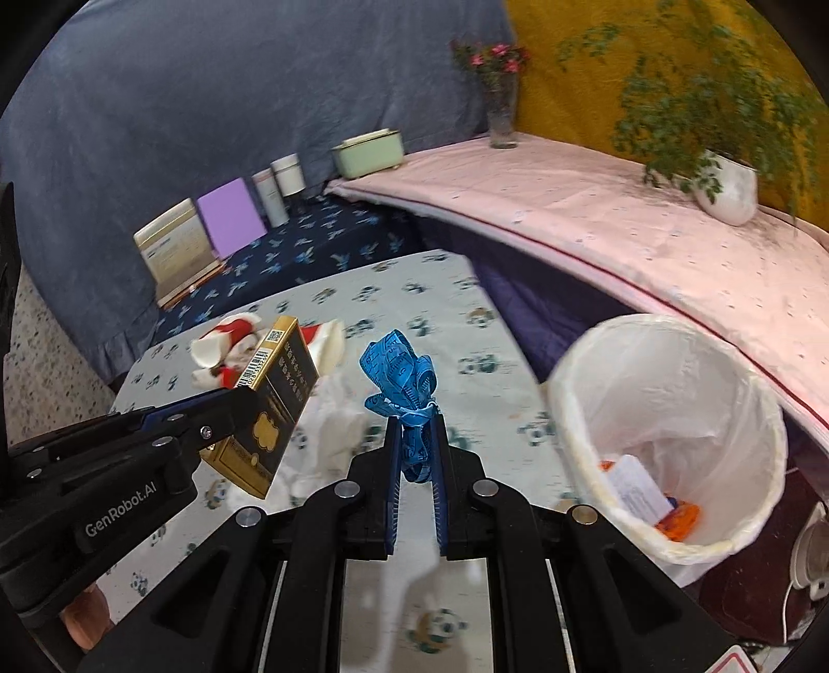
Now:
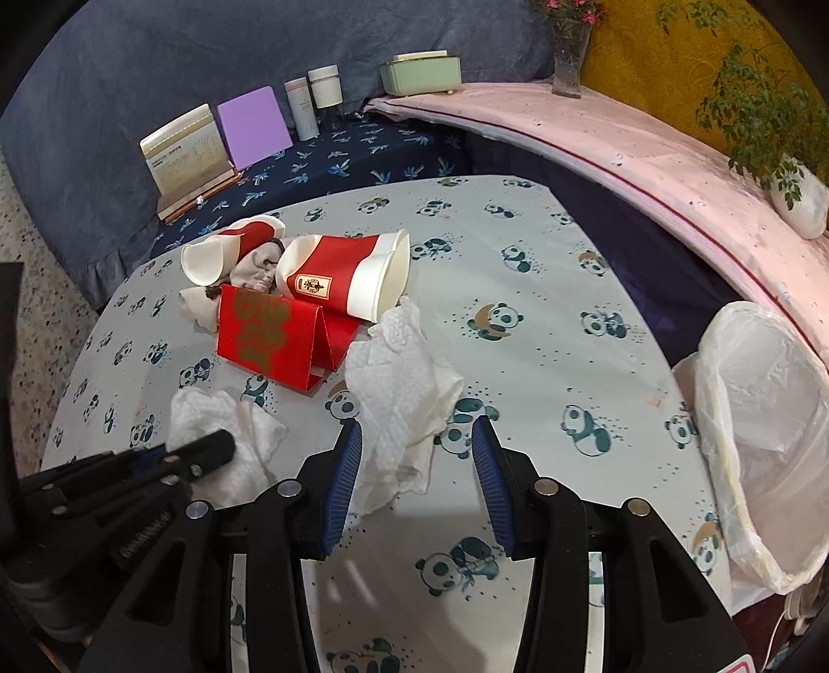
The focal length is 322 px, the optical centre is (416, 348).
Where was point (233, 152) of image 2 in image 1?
[216, 242]
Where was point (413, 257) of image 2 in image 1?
[346, 336]
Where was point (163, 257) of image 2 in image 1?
[169, 341]
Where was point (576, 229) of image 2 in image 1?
[476, 291]
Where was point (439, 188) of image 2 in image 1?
[373, 273]
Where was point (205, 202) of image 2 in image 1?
[197, 290]
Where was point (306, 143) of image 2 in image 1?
[278, 230]
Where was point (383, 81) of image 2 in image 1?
[337, 165]
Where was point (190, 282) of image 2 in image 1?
[198, 366]
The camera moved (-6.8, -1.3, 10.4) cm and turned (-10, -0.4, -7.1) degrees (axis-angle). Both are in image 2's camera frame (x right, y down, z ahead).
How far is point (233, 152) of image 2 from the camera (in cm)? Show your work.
In image 1: (216, 242)
Lens distortion: too large to triangulate
Depth: about 61.5 cm
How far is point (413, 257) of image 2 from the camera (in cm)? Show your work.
In image 1: (346, 336)
Lens distortion: small
Without the rotation = (346, 336) rotated by (10, 0.4, 7.1) degrees = (352, 270)
Shift in x = 352 - 413 = -61 px
Pixels from centre = 352 - 416 = -64 px
Depth = (focal length * move right - pixels from centre * move ahead) / shift = (322 * (-6.8) - (-64) * 10.4) / (-61) = (-2189.6 - (-665.6)) / (-61) = -1524 / (-61) = 25.0 cm
